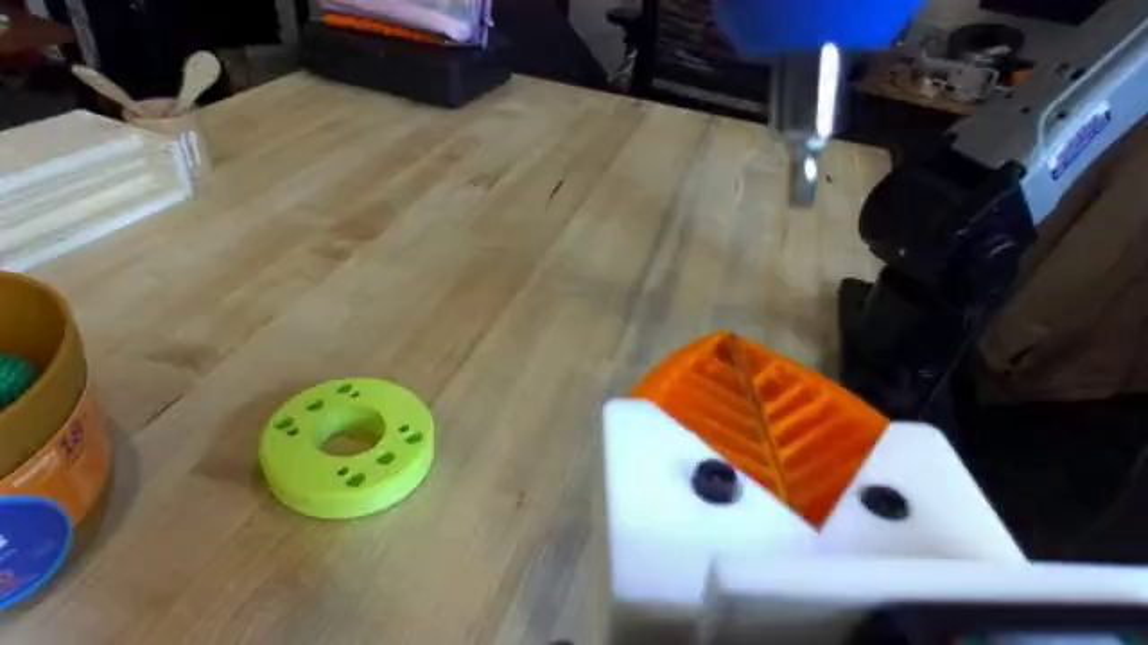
| the lime-green disc at (336,486)_width (centimetres) | 9 |
| range to the lime-green disc at (336,486) (centimetres) | 32 |
